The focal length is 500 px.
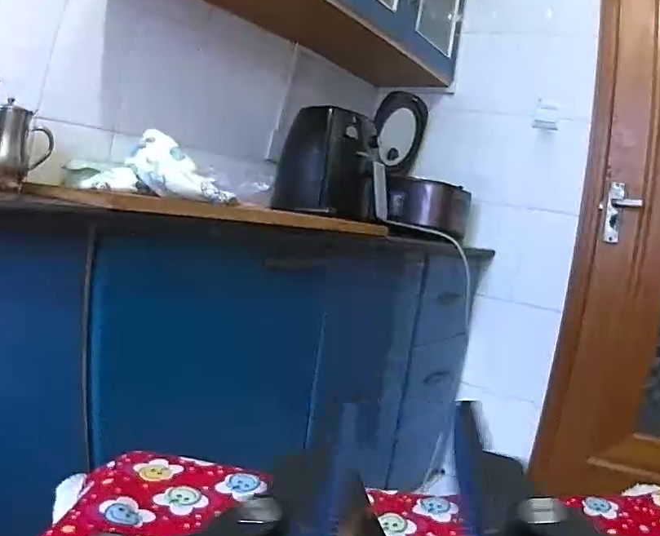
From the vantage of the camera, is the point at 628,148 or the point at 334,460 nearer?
the point at 334,460

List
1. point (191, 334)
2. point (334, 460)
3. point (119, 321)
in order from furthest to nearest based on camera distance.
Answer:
1. point (191, 334)
2. point (119, 321)
3. point (334, 460)

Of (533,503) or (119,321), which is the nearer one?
(533,503)

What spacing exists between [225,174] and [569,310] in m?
1.055

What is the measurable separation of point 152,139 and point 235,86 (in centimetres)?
60.5

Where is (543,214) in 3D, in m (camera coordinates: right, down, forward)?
(0.647, -0.166, 1.435)

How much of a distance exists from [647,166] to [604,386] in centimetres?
66.3

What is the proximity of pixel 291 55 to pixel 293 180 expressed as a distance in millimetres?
445

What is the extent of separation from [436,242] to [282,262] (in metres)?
0.542

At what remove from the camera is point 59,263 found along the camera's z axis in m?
0.525

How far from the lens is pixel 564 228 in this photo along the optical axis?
54.97 inches

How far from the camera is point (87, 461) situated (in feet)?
1.909

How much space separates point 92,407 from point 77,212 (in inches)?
9.67

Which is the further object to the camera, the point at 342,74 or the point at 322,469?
the point at 342,74

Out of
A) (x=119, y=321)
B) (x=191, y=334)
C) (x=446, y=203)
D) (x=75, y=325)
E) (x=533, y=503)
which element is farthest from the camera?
(x=446, y=203)

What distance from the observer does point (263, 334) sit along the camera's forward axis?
0.821 metres

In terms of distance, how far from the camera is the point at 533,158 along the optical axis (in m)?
1.457

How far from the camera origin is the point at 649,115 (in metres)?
1.213

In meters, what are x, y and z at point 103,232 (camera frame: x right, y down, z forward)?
(-0.275, -0.044, 0.564)

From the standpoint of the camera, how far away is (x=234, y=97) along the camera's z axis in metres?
1.296

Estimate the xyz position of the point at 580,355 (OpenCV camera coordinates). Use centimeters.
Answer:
(72.8, 25.7, 133.3)

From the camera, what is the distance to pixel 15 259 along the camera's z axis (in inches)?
18.83

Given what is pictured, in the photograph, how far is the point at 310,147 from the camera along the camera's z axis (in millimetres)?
1227
